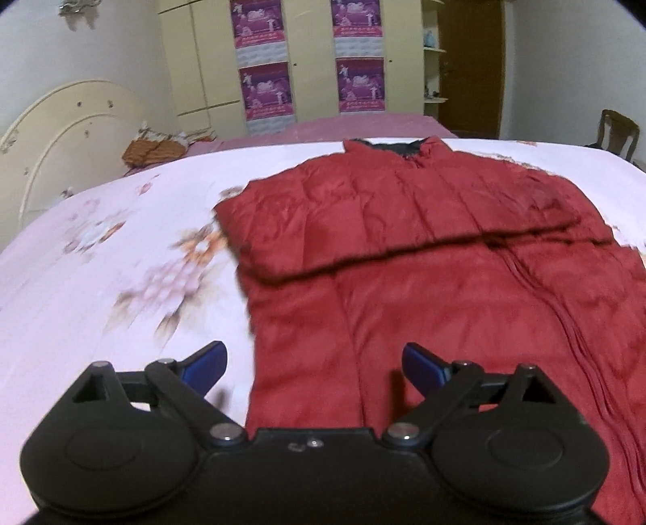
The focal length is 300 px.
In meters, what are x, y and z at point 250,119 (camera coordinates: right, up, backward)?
(-0.544, 1.281, -2.193)

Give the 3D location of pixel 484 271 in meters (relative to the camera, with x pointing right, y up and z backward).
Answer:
(0.136, 0.004, -0.218)

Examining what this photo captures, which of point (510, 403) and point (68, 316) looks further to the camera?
point (68, 316)

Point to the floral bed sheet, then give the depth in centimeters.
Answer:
[101, 263], 30.6 centimeters

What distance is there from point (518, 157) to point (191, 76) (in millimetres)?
2402

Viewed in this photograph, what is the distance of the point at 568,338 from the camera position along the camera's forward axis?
0.158 meters

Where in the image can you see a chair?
(616,131)

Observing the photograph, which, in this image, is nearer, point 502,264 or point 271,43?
point 502,264

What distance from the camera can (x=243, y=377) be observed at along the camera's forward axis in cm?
18.6

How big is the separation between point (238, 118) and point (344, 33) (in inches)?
43.93

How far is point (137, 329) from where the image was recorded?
0.728 ft

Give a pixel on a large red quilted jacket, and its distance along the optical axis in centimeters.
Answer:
[424,259], 23.5 centimeters

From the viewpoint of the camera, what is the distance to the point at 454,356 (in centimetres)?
16.8

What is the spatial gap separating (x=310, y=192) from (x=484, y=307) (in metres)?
0.211

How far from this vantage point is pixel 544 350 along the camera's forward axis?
0.513 feet

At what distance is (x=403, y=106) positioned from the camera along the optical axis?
218.3 centimetres

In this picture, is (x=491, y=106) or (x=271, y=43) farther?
(x=491, y=106)

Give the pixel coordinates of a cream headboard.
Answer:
(73, 133)

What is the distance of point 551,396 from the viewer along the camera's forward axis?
6.7 centimetres

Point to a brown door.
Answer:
(470, 65)

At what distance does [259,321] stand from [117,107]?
5.877 ft

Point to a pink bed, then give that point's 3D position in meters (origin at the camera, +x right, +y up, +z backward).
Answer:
(323, 129), at (0.039, 0.863, -1.632)

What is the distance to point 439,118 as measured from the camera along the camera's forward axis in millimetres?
2656
